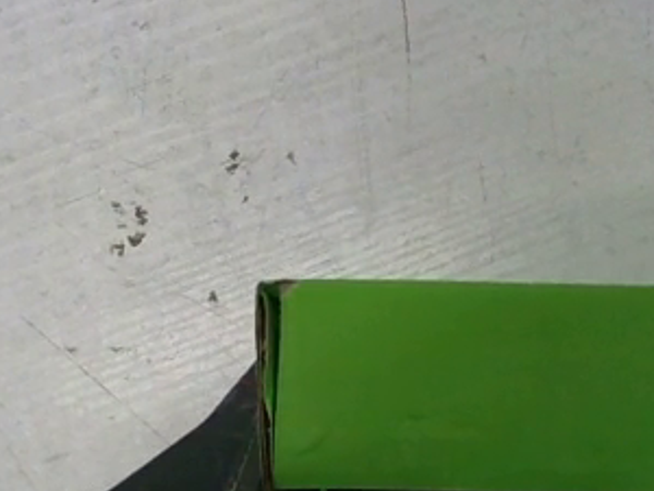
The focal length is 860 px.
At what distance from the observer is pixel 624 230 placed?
170 millimetres

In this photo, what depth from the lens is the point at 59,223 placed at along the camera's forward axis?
0.183m

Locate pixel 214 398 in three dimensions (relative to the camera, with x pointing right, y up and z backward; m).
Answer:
(-0.023, -0.031, -0.174)

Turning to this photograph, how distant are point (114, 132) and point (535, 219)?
0.295ft

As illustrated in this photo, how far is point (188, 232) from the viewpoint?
0.180 metres

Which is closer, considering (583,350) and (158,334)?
(583,350)

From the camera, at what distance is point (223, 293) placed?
6.96 inches

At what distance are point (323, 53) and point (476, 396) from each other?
0.356ft

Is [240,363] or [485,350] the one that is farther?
[240,363]

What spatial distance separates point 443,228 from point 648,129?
0.149ft

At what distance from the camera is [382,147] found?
0.178 meters

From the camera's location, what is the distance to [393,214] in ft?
0.575

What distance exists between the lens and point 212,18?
0.186 metres

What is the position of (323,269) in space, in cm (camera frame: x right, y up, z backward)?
(-0.1, -0.5, -17.5)

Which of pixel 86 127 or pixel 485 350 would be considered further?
pixel 86 127

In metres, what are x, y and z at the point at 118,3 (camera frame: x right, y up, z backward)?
(-0.045, 0.052, -0.189)

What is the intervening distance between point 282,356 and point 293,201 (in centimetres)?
8.8

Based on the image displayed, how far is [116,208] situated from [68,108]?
25 millimetres

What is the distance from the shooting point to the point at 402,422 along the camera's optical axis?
0.296 feet

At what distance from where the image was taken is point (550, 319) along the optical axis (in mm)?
92
